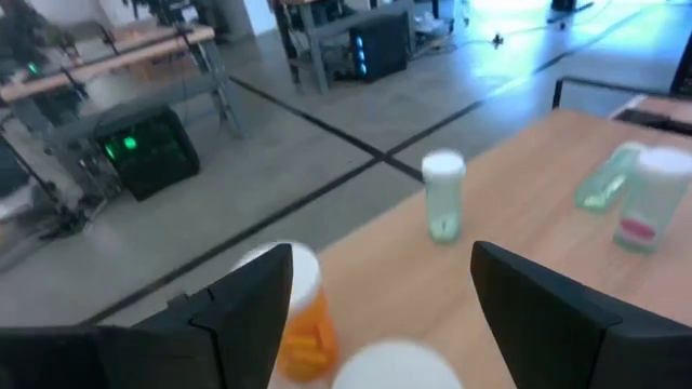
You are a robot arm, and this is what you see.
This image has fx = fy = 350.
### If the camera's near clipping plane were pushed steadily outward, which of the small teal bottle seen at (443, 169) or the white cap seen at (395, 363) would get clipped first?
the white cap

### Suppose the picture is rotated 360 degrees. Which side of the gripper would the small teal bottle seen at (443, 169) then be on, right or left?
right

